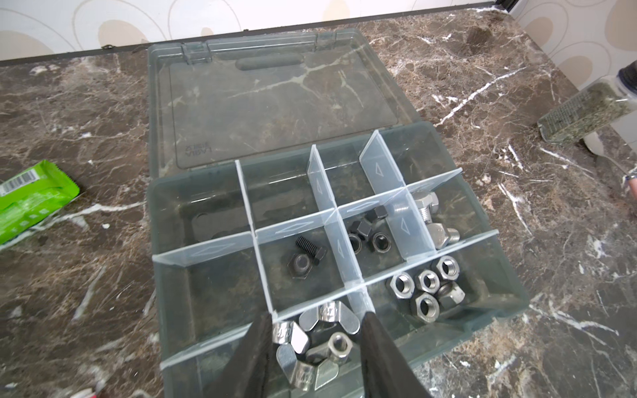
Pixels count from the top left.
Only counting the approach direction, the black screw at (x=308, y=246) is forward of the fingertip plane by 12.3 centimetres.
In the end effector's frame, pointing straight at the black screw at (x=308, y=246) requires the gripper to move down.
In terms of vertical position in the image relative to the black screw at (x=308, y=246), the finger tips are further down.
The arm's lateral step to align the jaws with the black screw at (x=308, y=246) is 0.6 centimetres to the left.
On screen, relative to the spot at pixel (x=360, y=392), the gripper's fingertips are higher.
